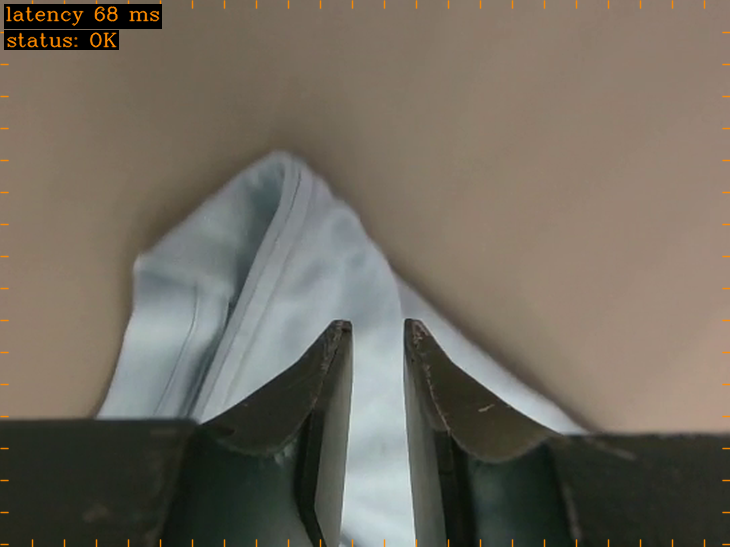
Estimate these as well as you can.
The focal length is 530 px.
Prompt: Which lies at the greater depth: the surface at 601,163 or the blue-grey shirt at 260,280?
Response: The surface at 601,163.

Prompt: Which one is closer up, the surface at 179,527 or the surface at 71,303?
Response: The surface at 179,527.

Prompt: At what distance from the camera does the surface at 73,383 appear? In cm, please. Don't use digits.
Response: Eighteen centimetres.

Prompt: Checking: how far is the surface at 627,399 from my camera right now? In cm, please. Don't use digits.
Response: Twenty-six centimetres.

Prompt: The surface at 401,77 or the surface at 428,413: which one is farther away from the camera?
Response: The surface at 401,77.

